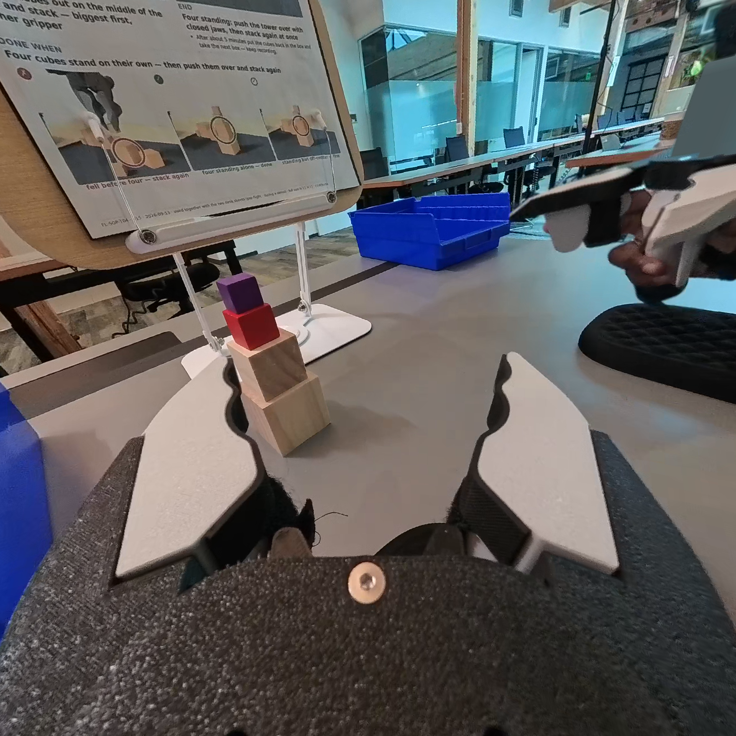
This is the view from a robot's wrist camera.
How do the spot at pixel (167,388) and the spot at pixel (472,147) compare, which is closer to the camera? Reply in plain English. Looking at the spot at pixel (167,388) and the spot at pixel (472,147), the camera sits closer to the spot at pixel (167,388).
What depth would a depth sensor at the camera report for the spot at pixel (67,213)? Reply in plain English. In camera coordinates, the spot at pixel (67,213) has a depth of 238 millimeters.
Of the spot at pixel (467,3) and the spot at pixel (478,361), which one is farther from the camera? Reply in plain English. Out of the spot at pixel (478,361) and the spot at pixel (467,3), the one further from the camera is the spot at pixel (467,3).
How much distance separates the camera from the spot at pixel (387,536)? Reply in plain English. The camera sees the spot at pixel (387,536) at a depth of 183 millimeters.
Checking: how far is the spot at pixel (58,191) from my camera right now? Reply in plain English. The estimated depth of the spot at pixel (58,191) from the camera is 233 millimeters.
